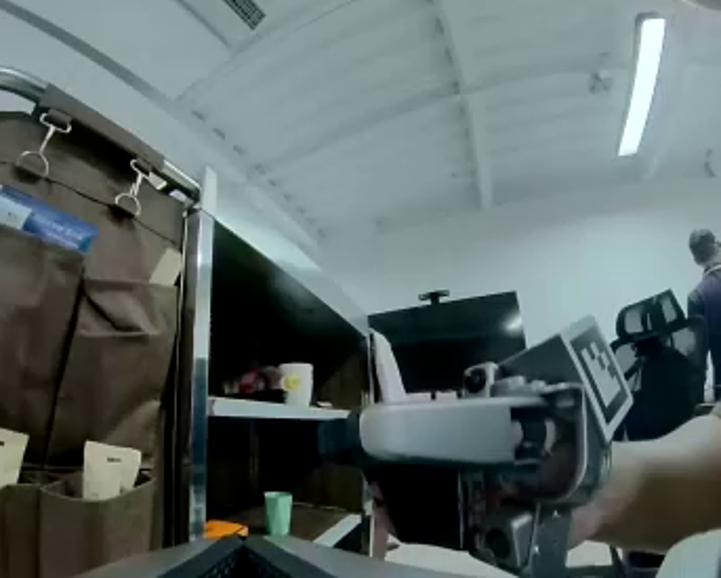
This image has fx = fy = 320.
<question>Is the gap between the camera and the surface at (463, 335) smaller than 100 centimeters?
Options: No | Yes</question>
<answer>No</answer>
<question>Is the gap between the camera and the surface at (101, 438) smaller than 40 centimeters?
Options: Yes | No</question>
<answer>Yes</answer>
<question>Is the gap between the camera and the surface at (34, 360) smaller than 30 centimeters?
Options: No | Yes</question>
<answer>Yes</answer>
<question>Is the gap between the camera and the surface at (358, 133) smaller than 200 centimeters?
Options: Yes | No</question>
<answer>No</answer>
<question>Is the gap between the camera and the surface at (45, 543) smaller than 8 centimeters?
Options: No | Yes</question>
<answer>No</answer>
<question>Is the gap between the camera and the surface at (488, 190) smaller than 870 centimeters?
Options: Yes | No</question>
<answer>Yes</answer>
